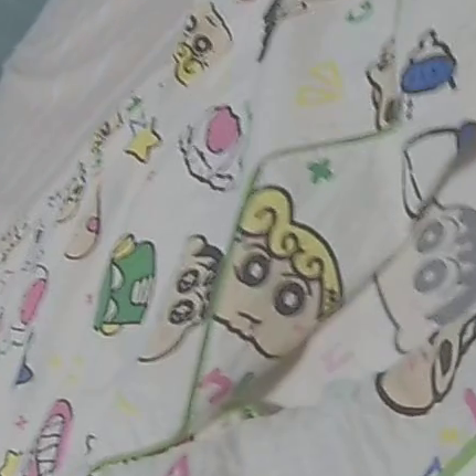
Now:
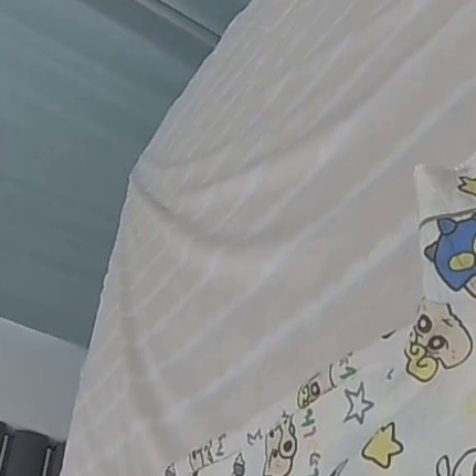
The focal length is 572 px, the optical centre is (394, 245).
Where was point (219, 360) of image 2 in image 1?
[44, 162]
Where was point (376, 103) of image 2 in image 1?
out of view
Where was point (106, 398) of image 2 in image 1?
out of view
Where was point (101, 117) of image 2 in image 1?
out of view
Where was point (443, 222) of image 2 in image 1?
out of view
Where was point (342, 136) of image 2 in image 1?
out of view
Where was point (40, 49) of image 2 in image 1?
out of view
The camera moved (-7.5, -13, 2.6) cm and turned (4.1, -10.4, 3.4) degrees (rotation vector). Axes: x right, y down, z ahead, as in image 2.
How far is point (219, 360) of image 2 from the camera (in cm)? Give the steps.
Same point in image 1: (44, 162)
Lens distortion: too large to triangulate
Depth by eye ≈ 50.8 cm
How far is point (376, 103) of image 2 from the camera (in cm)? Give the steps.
Same point in image 1: out of view, so can't triangulate
Depth by eye ≈ 47.0 cm
